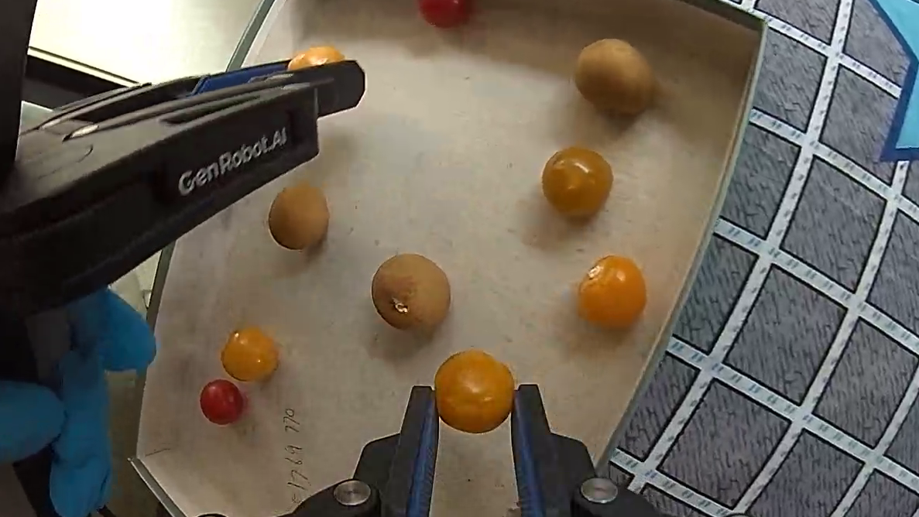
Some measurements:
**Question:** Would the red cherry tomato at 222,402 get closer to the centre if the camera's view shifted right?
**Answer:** no

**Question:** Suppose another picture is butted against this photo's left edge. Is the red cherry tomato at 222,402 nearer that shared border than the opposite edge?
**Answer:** yes

